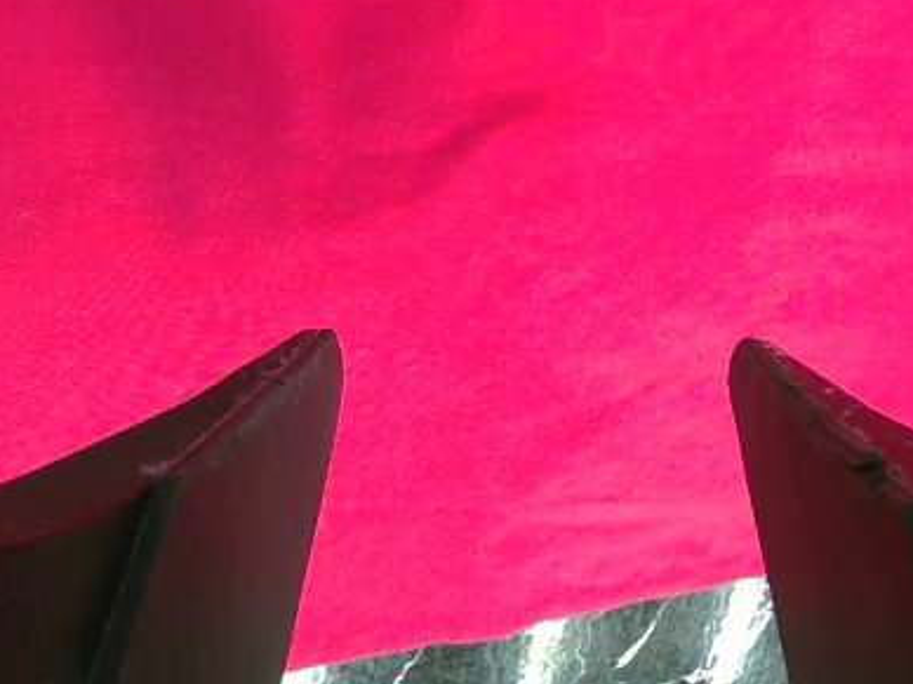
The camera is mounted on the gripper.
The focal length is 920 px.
<question>Does the red cloth at (556, 34) lie closer than 3.8 cm to the tips of the claw?</question>
<answer>no</answer>
